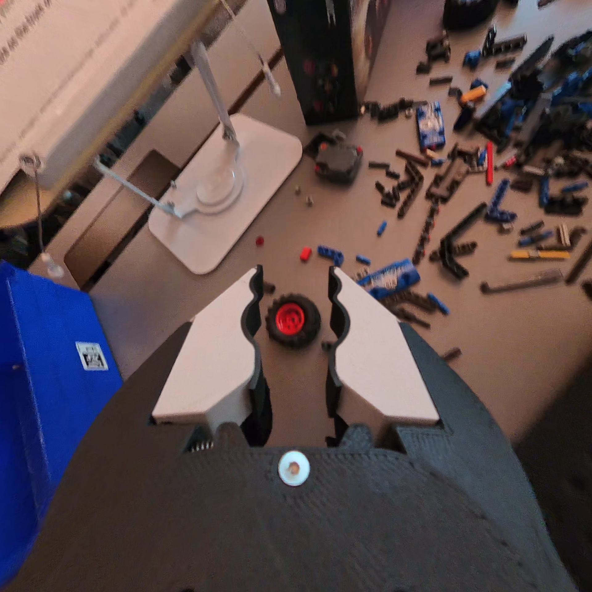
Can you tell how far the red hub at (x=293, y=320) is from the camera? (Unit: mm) It's 257 millimeters away.
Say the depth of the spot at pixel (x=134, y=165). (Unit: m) Maybe 0.443 meters.
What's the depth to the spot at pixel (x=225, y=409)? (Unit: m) The camera is 0.065 meters from the spot at pixel (x=225, y=409).
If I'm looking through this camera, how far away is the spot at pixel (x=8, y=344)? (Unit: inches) Roughly 14.6 inches from the viewpoint.
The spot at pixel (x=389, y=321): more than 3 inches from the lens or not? yep
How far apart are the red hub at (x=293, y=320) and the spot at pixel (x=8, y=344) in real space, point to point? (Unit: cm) Around 44.5 centimeters, point to point.
